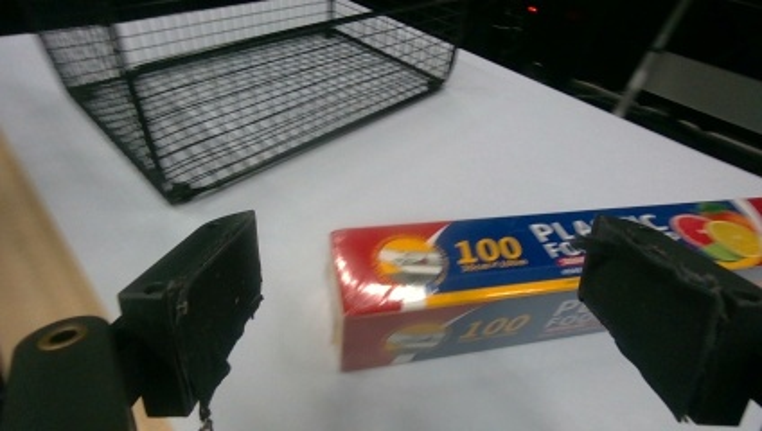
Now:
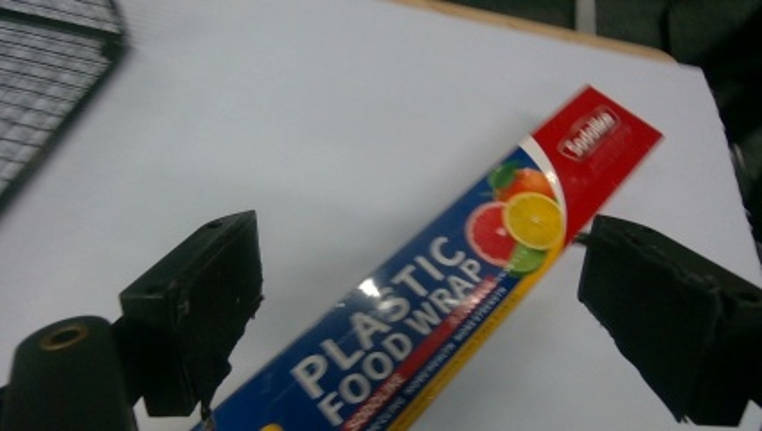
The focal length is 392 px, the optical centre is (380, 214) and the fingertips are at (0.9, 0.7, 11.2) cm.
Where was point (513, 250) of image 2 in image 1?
[711, 243]
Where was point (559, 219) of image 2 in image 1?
[758, 244]
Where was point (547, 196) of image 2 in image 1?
[749, 229]
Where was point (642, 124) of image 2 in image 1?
out of view
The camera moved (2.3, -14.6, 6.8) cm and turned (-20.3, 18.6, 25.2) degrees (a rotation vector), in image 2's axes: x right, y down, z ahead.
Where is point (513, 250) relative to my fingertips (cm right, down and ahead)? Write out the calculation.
Same point in image 1: (711, 243)
Lens distortion: small
Without the rotation = (711, 243) rotated by (20.3, -18.6, -25.2) degrees = (511, 5)
Parallax in y = 5 − 250 = -245 px
Pixels from centre = 5 − 214 = -209 px
Depth = (focal length × move down − pixels from centre × move ahead) ÷ parallax = (392 × (-14.6) − (-209) × 6.8) ÷ (-245) = (-5723.2 − (-1421.2)) ÷ (-245) = -4302 ÷ (-245) = 17.6 cm
Right of the camera = (x − centre x) × depth ÷ focal length = (513 − 380) × 17.6 ÷ 392 = 6.0 cm
Down from the camera = (y − centre y) × depth ÷ focal length = (250 − 214) × 17.6 ÷ 392 = 1.6 cm
Offset = (right, down, depth) − fingertips = (6.0, 1.6, 17.6) − (0.9, 0.7, 11.2) = (5.1, 0.9, 6.4) cm
Would the fingertips close on that exact spot? no
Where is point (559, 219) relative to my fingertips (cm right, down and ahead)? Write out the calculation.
Same point in image 1: (758, 244)
Lens distortion: small
Without the rotation = (758, 244) rotated by (20.3, -18.6, -25.2) degrees = (544, -8)
Parallax in y = -8 − 219 = -227 px
Pixels from centre = -8 − 214 = -222 px
Depth = (focal length × move down − pixels from centre × move ahead) ÷ parallax = (392 × (-14.6) − (-222) × 6.8) ÷ (-227) = (-5723.2 − (-1509.6)) ÷ (-227) = -4213.6 ÷ (-227) = 18.6 cm
Right of the camera = (x − centre x) × depth ÷ focal length = (559 − 380) × 18.6 ÷ 392 = 8.5 cm
Down from the camera = (y − centre y) × depth ÷ focal length = (219 − 214) × 18.6 ÷ 392 = 0.2 cm
Offset = (right, down, depth) − fingertips = (8.5, 0.2, 18.6) − (0.9, 0.7, 11.2) = (7.6, -0.5, 7.4) cm
Would the fingertips close on that exact spot? no
